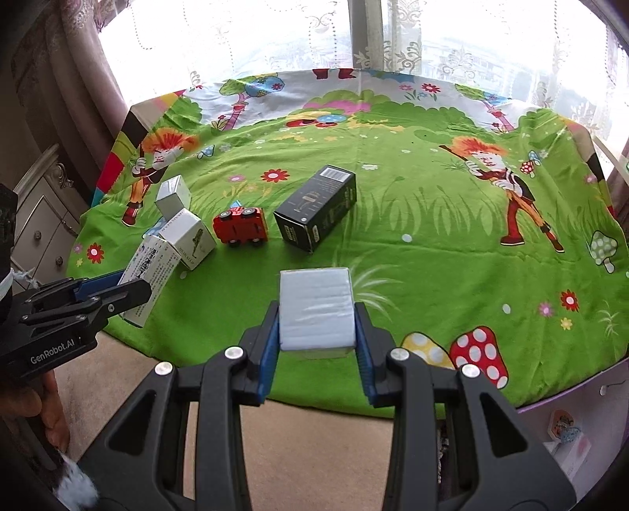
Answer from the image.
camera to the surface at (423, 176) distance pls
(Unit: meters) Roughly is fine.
0.29 meters
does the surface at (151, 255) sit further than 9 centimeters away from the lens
Yes
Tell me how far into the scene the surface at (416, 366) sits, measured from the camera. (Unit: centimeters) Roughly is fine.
7 centimeters
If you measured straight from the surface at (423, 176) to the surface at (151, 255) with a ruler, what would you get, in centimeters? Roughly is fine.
31 centimeters
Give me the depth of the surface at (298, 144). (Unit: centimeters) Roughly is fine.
36 centimeters
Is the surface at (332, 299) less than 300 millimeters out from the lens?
Yes
